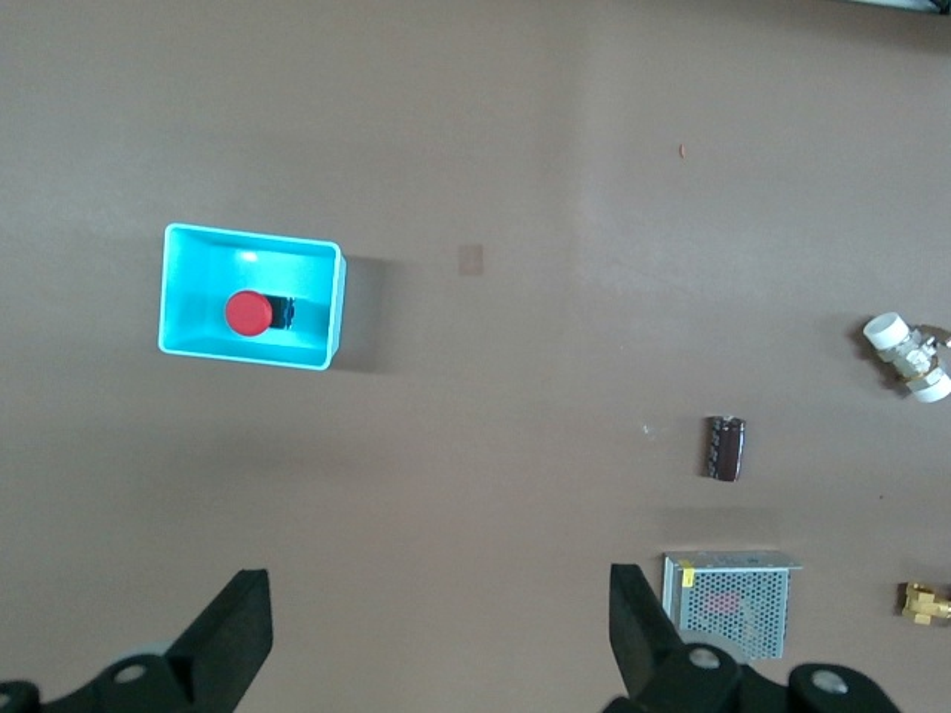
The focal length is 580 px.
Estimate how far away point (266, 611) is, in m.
0.148
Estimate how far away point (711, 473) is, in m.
0.579
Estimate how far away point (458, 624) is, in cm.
59.9
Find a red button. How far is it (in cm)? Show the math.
Position in the image: (248, 315)
Endpoints: (226, 313), (271, 313)
Span in pixels = 271 - 226 = 45 px
Real span ≈ 3.7 cm
Distance = focal length · real span / span in pixels = 580 · 3.7 / 45 = 47.7 cm
